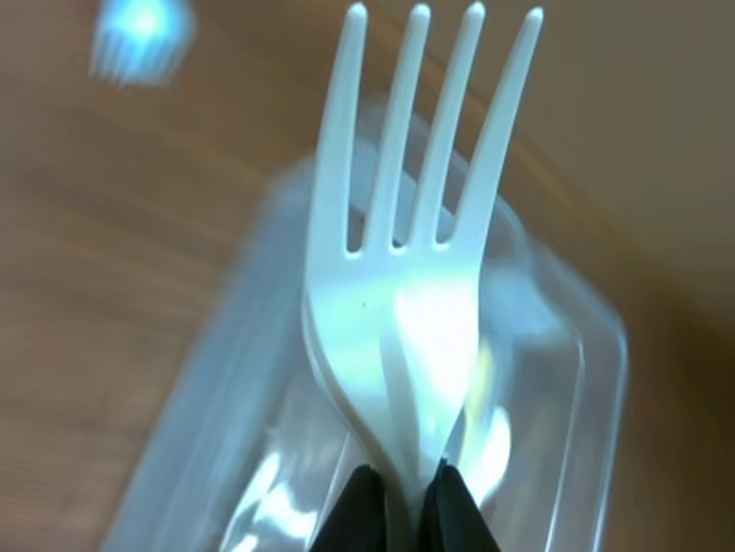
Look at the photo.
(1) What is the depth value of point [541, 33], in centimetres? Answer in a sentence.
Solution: Along the camera's viewing axis, point [541, 33] is 43.1cm out.
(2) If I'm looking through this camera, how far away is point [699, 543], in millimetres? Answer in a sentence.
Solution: From the viewpoint of this photo, point [699, 543] is 643mm away.
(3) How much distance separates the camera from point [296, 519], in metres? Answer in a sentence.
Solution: In camera coordinates, point [296, 519] has a depth of 0.338m.
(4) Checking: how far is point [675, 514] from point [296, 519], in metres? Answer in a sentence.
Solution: Measured in 3D, the distance from point [675, 514] to point [296, 519] is 0.482m.
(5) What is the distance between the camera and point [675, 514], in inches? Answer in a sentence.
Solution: The z-distance from the camera to point [675, 514] is 24.3in.
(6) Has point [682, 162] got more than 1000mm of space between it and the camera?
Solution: no
